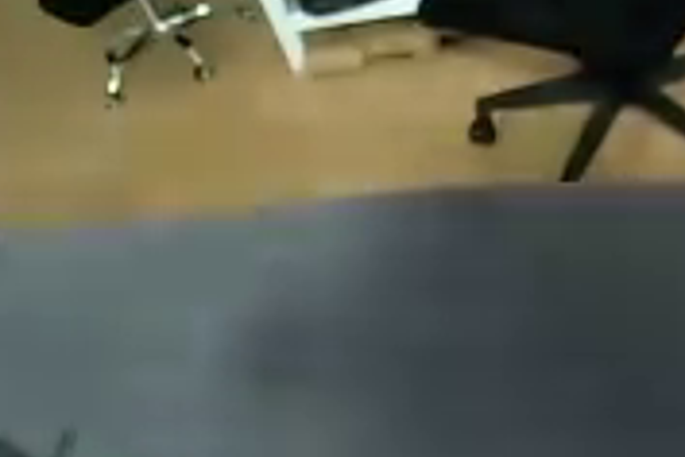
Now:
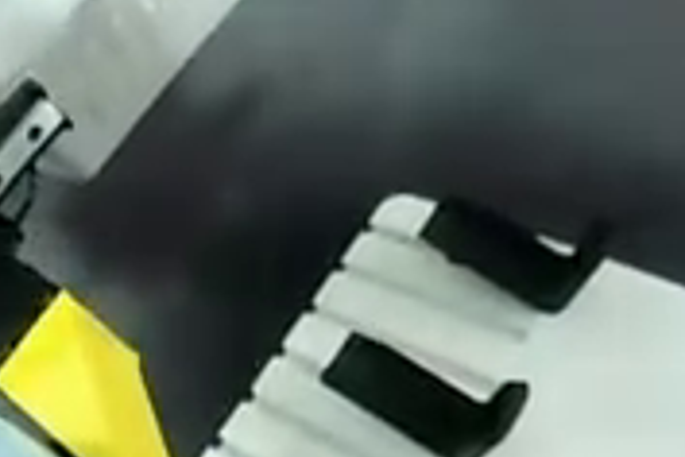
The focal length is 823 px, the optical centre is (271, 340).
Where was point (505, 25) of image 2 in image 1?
[28, 303]
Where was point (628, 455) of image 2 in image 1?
out of view
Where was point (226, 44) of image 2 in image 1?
out of view
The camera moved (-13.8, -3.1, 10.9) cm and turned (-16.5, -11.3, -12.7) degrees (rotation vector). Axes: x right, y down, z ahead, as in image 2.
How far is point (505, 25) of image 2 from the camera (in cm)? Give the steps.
Same point in image 1: (28, 303)
Lens distortion: too large to triangulate
Depth ≈ 35.5 cm
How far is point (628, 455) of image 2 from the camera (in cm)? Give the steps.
Same point in image 1: out of view, so can't triangulate
Depth ≈ 22.6 cm
